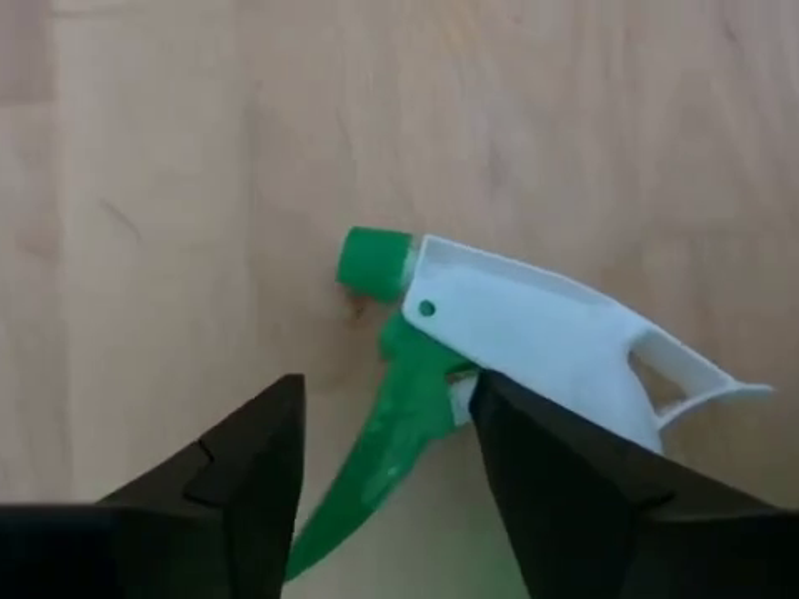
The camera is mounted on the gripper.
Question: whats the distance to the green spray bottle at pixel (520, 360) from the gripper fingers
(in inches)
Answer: About 1.0 inches straight-line.

